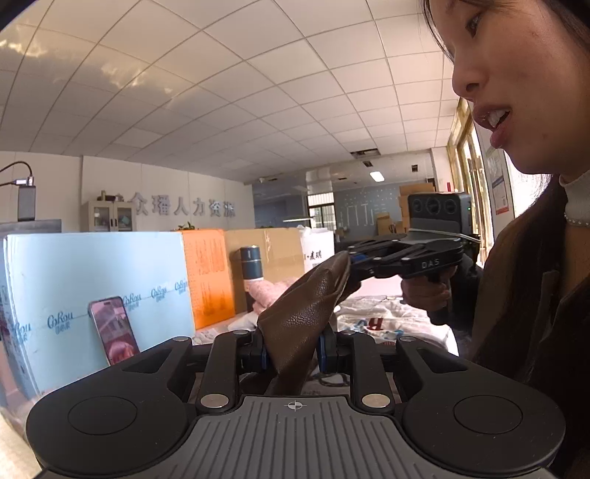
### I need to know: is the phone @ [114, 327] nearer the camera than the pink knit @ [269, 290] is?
Yep.

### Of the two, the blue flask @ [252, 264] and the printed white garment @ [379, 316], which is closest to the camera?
The printed white garment.

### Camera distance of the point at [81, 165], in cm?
Roughly 306.0 cm.

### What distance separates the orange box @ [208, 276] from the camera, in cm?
Roughly 80.7 cm.

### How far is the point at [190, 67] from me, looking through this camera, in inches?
Roughly 78.0 in.

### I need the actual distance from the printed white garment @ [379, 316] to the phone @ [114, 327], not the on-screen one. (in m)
Roughly 0.570 m.

